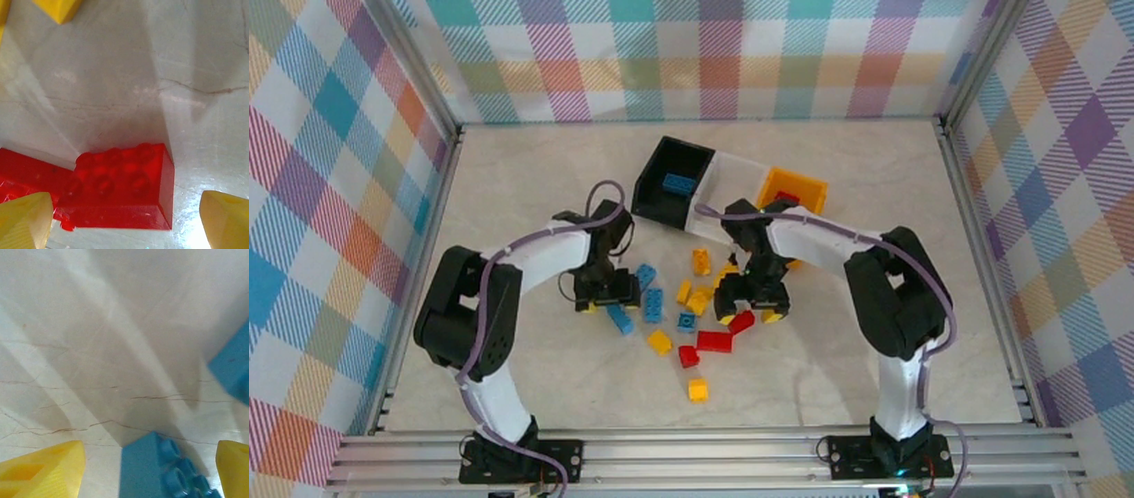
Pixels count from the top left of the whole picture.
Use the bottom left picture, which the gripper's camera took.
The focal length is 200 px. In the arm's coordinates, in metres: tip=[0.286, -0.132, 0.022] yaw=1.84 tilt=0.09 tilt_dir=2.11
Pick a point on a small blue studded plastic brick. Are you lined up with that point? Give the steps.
Small blue studded plastic brick: at (141, 464)
Where the gripper would land: (150, 451)
Offset right in the picture: about -0.005 m
Offset up in the picture: about 0.002 m
Picture right, in the arm's axes = (cos(yaw), sin(yaw)) = (cos(1.84), sin(1.84)) = (-0.266, 0.964)
Picture up, in the arm's axes = (-sin(yaw), cos(yaw)) = (-0.964, -0.266)
Move = offset right * picture right + offset up * picture up = -0.005 * (-0.266, 0.964) + 0.002 * (-0.964, -0.266) = (-0.001, -0.005) m
Goal = tip + move = (0.286, -0.132) + (-0.001, -0.005) = (0.285, -0.137) m
Distance to move = sqrt((-0.001)^2 + (-0.005)^2) = 0.005 m
Lined up (within 0.02 m)? 0.005 < 0.02, so yes
